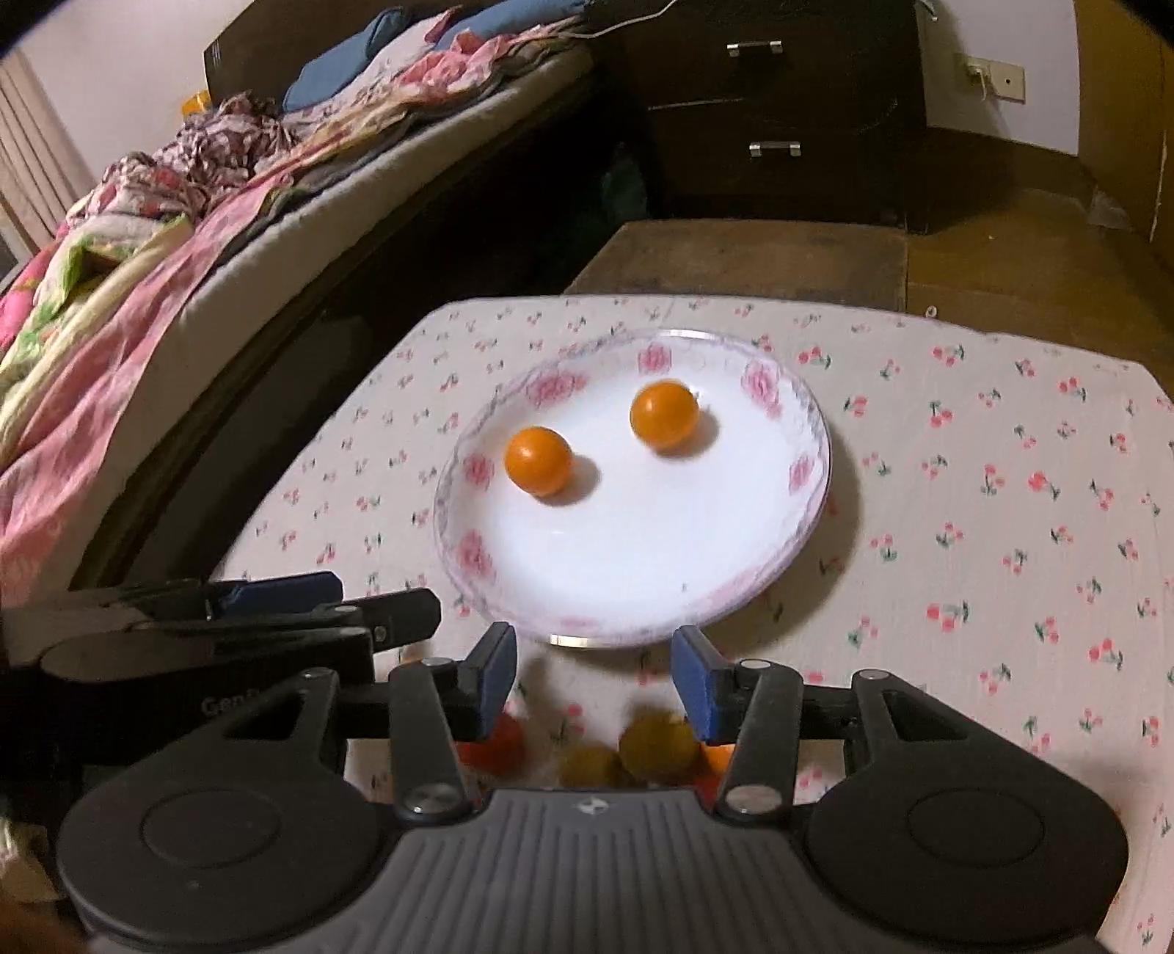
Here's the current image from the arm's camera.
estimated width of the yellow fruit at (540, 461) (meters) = 0.034
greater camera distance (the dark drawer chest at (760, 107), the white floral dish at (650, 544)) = dark drawer chest
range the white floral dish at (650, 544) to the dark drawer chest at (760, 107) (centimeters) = 89.2
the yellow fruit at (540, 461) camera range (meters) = 0.262
